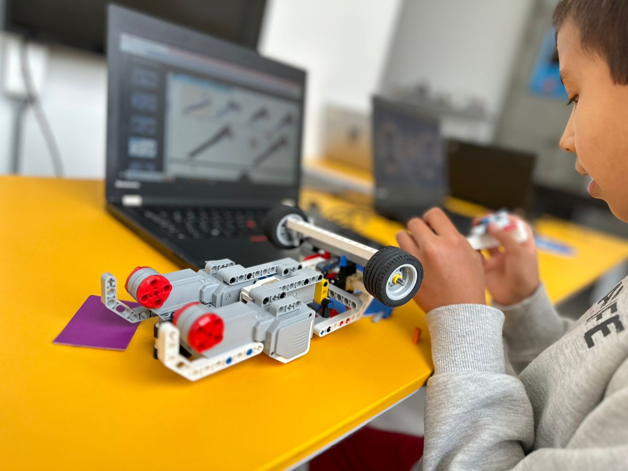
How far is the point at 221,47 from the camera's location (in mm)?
782

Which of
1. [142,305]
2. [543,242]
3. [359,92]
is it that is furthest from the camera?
[359,92]

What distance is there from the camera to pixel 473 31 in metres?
2.26

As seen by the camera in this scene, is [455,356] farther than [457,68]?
No

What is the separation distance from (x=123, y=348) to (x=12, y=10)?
98 centimetres

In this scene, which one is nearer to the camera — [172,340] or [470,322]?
[172,340]

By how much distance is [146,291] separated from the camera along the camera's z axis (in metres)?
0.35

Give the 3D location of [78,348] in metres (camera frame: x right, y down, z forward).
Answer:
(-0.20, 0.10, 0.37)

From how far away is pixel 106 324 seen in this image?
40 cm

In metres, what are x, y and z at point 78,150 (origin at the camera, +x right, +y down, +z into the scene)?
(-0.69, -0.25, 1.23)

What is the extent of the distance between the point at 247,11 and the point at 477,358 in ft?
4.04

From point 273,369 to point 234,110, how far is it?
580mm

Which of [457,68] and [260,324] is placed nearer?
[260,324]

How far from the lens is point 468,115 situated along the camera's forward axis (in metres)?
2.14

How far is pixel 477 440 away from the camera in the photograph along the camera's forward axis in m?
0.41

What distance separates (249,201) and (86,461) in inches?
25.1

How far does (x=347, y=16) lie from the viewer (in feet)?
5.70

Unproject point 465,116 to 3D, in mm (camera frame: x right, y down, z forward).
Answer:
(764, -601, 2129)

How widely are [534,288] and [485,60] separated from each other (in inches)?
80.9

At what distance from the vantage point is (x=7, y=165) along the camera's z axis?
113cm

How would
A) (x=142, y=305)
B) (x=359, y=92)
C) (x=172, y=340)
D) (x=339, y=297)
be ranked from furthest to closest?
(x=359, y=92) > (x=339, y=297) > (x=142, y=305) > (x=172, y=340)

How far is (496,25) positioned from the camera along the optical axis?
229cm

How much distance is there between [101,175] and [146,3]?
1.72 ft
